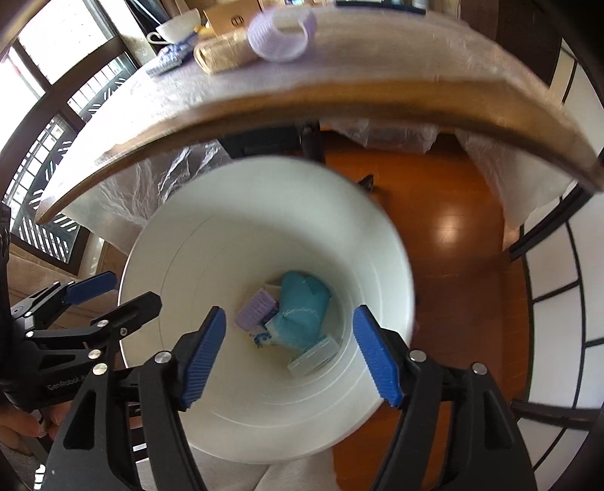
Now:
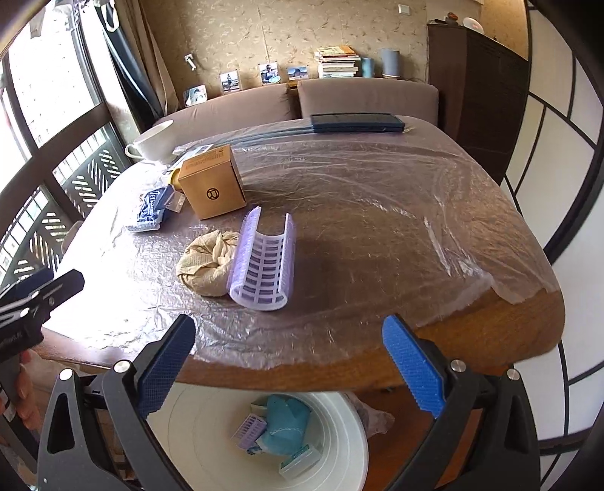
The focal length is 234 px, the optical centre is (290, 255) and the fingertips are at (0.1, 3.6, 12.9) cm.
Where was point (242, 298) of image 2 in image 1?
[266, 49]
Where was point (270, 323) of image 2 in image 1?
[293, 70]
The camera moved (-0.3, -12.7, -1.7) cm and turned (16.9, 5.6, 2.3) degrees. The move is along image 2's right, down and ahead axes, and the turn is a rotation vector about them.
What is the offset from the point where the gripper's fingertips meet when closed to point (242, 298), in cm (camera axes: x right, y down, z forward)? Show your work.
Match in image 1: (266, 49)
Lens distortion: too large to triangulate
Depth by eye: about 15.1 cm
Right of the camera: about -3.2 cm
Down from the camera: about 2.9 cm
Offset = (right, down, depth) - fingertips = (-3.2, 2.9, 15.1) - (0.1, 3.6, 12.9) = (-3.3, -0.7, 2.2) cm
Would closing now pinch that exact spot? no
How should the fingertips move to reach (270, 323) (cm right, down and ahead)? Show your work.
Match in image 1: (293, 70)
Lens distortion: too large to triangulate
Depth by eye: about 15.8 cm
Right of the camera: about -1.4 cm
Down from the camera: about 4.8 cm
Offset = (right, down, depth) - fingertips = (-1.4, 4.8, 15.8) - (0.1, 3.6, 12.9) = (-1.5, 1.2, 2.9) cm
Would closing now pinch that exact spot? no
